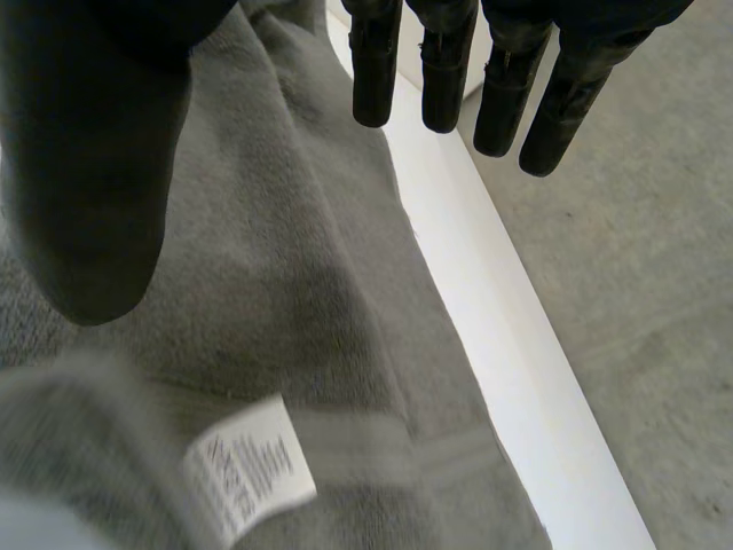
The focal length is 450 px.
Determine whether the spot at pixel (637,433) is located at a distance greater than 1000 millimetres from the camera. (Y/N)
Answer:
N.
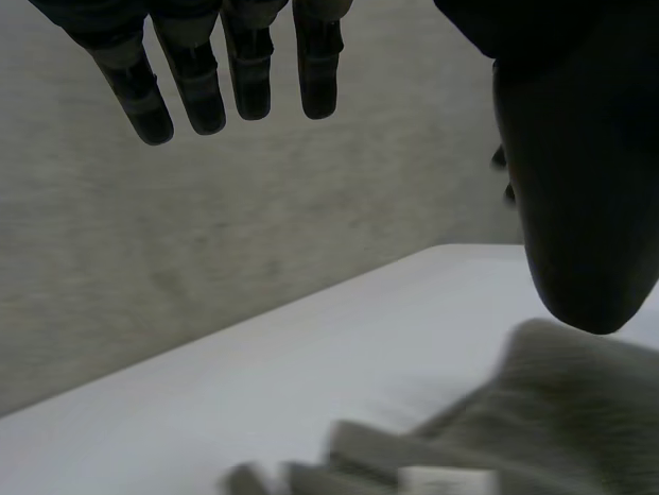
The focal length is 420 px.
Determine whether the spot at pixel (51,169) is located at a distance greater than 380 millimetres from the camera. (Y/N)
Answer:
Y.
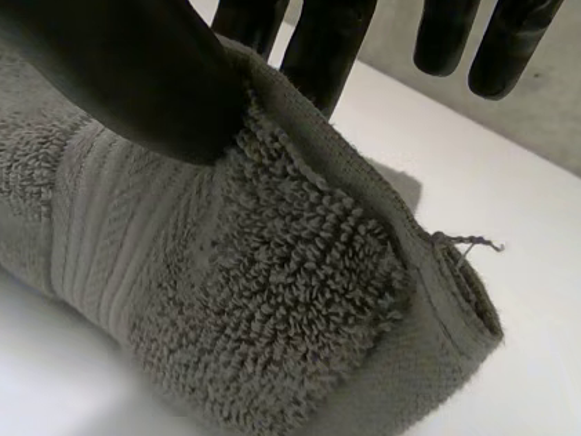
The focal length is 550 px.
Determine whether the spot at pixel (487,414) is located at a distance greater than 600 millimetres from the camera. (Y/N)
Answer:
N.
